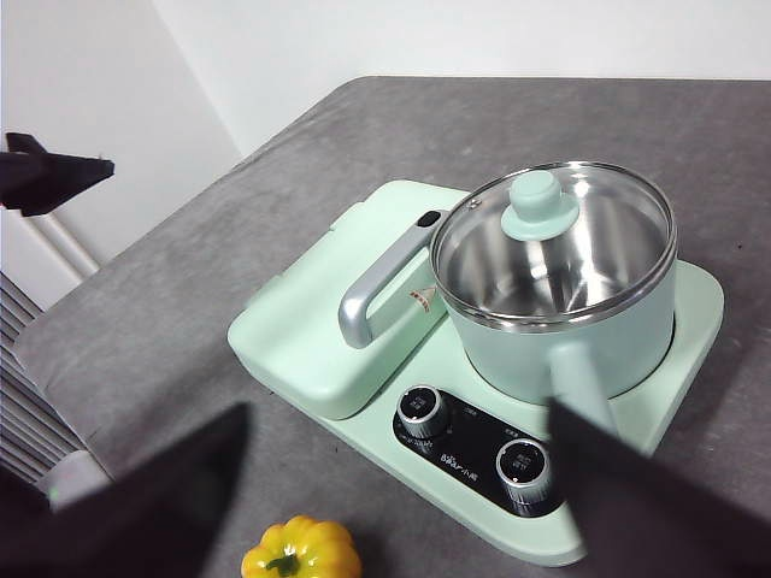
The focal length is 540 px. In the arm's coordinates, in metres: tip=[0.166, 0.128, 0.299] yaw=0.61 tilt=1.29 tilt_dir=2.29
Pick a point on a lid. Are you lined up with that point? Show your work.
Lid: at (555, 246)
Spot straight below the gripper: below the picture
Gap right in the picture ≈ 0.062 m
Gap up in the picture ≈ 0.211 m
Picture right, in the arm's axes = (cos(yaw), sin(yaw)) = (cos(0.61), sin(0.61)) = (0.820, 0.573)
Picture up, in the arm's axes = (-sin(yaw), cos(yaw)) = (-0.573, 0.820)
Move = gap right * picture right + gap up * picture up = 0.062 * (0.820, 0.573) + 0.211 * (-0.573, 0.820) = (-0.070, 0.209) m
Goal = tip + move = (0.166, 0.128) + (-0.070, 0.209) = (0.096, 0.337) m
Distance to move = sqrt((-0.070)^2 + 0.209^2) = 0.220 m
Lined up (within 0.02 m)? 0.220 >= 0.02, so no
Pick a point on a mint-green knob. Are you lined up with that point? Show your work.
Mint-green knob: at (542, 211)
Spot straight below the gripper: below the picture
Gap right in the picture ≈ 0.059 m
Gap up in the picture ≈ 0.211 m
Picture right, in the arm's axes = (cos(yaw), sin(yaw)) = (cos(0.61), sin(0.61)) = (0.820, 0.573)
Picture up, in the arm's axes = (-sin(yaw), cos(yaw)) = (-0.573, 0.820)
Move = gap right * picture right + gap up * picture up = 0.059 * (0.820, 0.573) + 0.211 * (-0.573, 0.820) = (-0.073, 0.207) m
Goal = tip + move = (0.166, 0.128) + (-0.073, 0.207) = (0.093, 0.335) m
Distance to move = sqrt((-0.073)^2 + 0.207^2) = 0.219 m
Lined up (within 0.02 m)? 0.219 >= 0.02, so no
